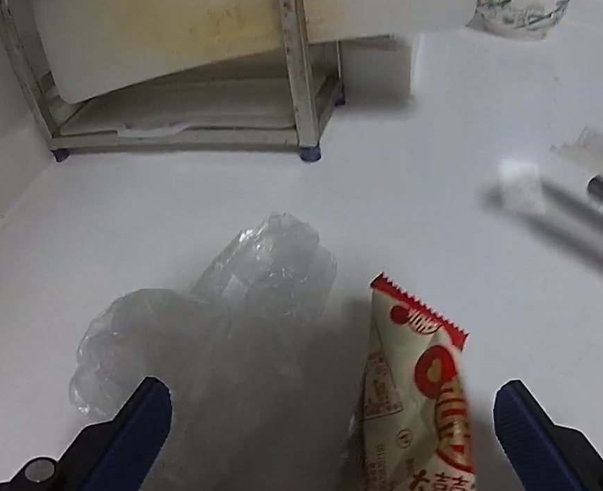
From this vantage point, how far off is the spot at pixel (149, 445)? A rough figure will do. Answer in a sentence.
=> The camera is 9 centimeters from the spot at pixel (149, 445).
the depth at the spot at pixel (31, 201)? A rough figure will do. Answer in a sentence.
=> The camera is 27 centimeters from the spot at pixel (31, 201).
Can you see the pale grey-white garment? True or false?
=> false
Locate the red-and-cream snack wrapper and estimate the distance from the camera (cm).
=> (404, 482), 10 centimeters
